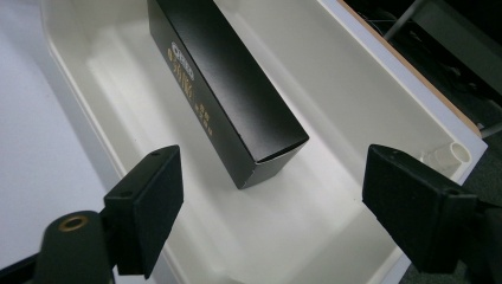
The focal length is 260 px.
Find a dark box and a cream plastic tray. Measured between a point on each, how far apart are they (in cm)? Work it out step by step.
Dark box: pixel (257, 134), depth ≈ 17.5 cm
Cream plastic tray: pixel (290, 231), depth ≈ 20.9 cm
Difference in the image plane ≈ 8.3 cm
Depth difference = 20.9 - 17.5 = 3.4 cm
Total distance = sqrt(difference in the image plane^2 + depth difference^2) = sqrt(8.3^2 + 3.4^2) = 9.0 cm
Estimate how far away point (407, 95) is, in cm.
21.3
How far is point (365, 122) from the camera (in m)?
0.248
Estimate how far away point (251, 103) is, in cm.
18.6
